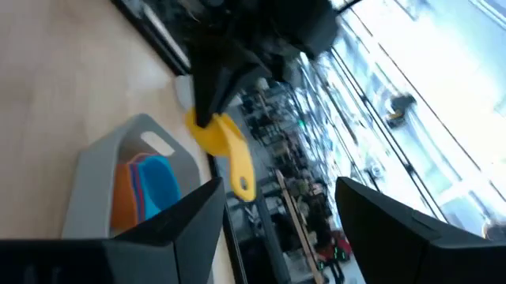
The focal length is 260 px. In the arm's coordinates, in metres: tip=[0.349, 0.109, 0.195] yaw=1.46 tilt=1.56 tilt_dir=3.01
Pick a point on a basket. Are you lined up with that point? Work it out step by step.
Basket: at (94, 158)
Where the gripper would land if it went straight down: below the image
Gap right in the image ≈ -0.030 m
Gap up in the image ≈ 0.148 m
Image right, in the arm's axes = (cos(yaw), sin(yaw)) = (cos(1.46), sin(1.46)) = (0.111, 0.994)
Image up, in the arm's axes = (-sin(yaw), cos(yaw)) = (-0.994, 0.111)
Move = gap right · image right + gap up · image up = -0.030 · (0.111, 0.994) + 0.148 · (-0.994, 0.111) = (-0.150, -0.013) m
Target = tip + move = (0.349, 0.109) + (-0.150, -0.013) = (0.199, 0.096) m
Length of the move = √((-0.150)² + (-0.013)²) = 0.151 m
Lined up (within 0.02 m)? 0.151 ≥ 0.02, so no
